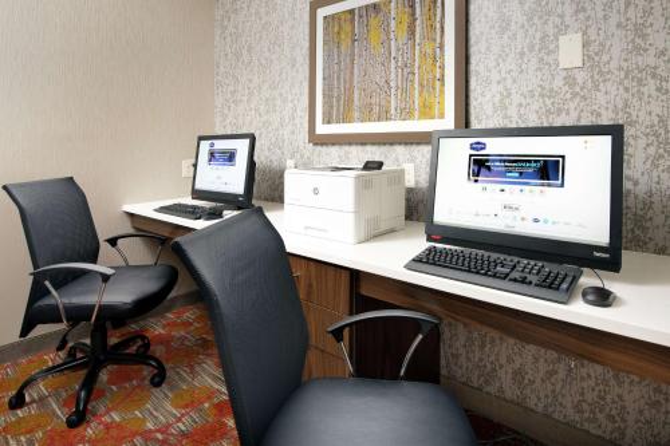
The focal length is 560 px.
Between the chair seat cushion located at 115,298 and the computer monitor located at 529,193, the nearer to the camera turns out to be the computer monitor.
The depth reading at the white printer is 184 centimeters.
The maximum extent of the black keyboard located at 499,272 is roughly 44 centimeters.
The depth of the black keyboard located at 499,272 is 146 centimeters.
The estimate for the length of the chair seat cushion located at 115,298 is 56 centimeters.
